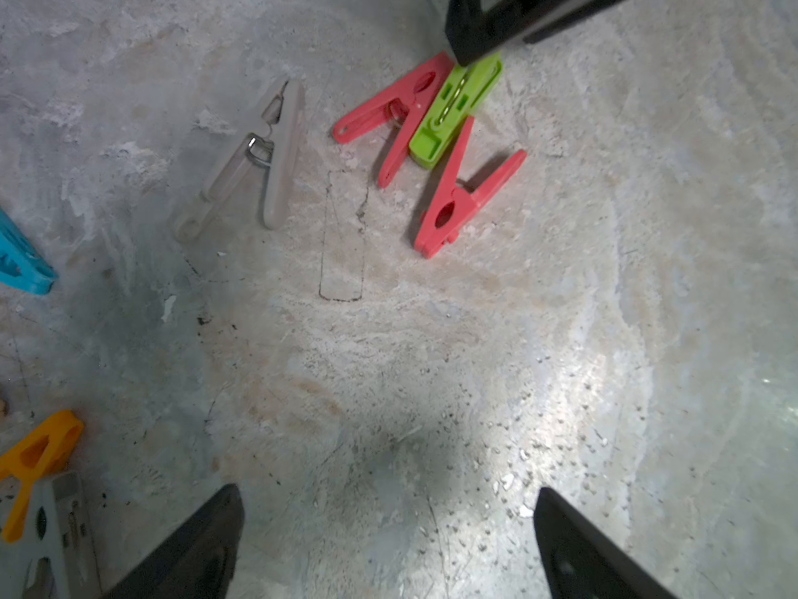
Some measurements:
Which sideways move, left or right, gets the gripper away from the grey clothespin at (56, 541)?
A. left B. right
-> B
To put the grey clothespin at the blue pin, which way in the frame must it move? Select up or down.
A. up B. down
-> A
What's the sideways direction that gets the gripper clear of the blue pin?
A. left B. right
-> B
